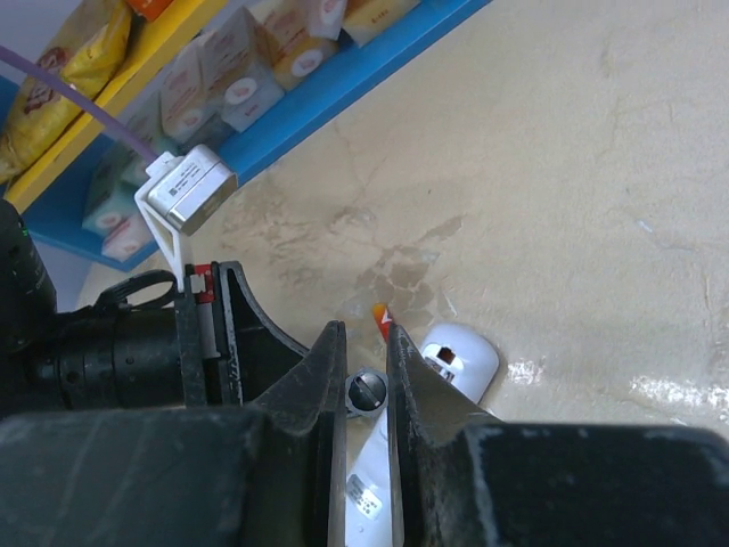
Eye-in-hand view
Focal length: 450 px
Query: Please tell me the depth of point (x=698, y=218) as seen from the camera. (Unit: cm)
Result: 21.6
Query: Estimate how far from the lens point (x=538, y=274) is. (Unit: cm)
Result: 25.3
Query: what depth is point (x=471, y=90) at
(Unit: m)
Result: 0.331
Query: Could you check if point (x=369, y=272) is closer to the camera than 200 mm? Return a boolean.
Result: False
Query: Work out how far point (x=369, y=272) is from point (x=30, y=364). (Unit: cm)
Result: 20.3
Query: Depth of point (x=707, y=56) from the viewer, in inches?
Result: 9.4
